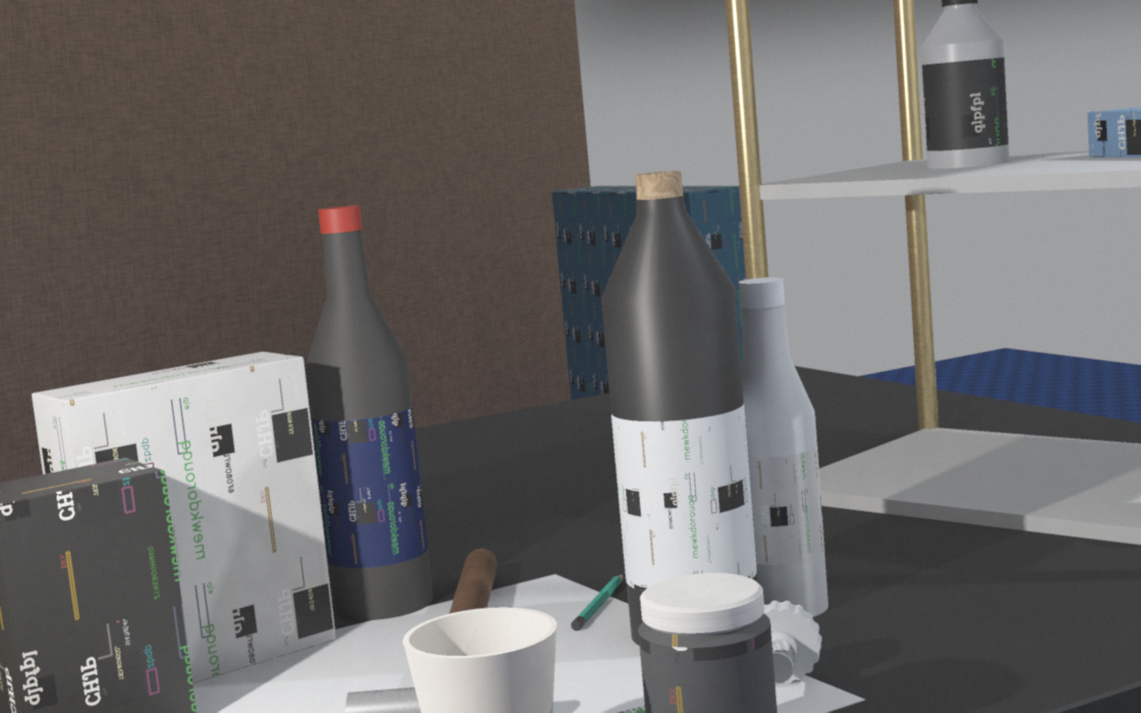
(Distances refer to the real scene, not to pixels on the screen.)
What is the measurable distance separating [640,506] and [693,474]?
0.140 ft

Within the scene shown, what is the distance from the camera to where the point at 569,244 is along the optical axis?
14.568ft

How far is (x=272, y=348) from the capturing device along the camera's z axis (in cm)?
475.6

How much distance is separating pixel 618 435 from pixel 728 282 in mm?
124

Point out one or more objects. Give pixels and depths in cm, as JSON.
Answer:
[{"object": "pencil", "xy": [596, 603], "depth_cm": 118.1}]

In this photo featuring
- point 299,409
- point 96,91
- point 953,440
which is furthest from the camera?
point 96,91

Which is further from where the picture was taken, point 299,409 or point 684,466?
point 299,409

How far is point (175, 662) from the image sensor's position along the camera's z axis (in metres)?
1.017

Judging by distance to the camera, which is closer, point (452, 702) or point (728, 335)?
point (452, 702)

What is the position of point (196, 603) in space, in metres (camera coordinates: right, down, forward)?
(-0.250, 0.166, 1.105)

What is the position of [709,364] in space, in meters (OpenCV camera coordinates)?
(0.088, 0.005, 1.052)

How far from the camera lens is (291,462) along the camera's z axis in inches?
44.95

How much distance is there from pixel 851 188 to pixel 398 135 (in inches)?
157.86

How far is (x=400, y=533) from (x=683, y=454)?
258mm

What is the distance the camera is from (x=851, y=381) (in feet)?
6.557

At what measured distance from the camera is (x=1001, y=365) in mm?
6752

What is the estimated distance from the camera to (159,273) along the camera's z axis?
14.391 feet

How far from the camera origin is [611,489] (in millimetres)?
1552
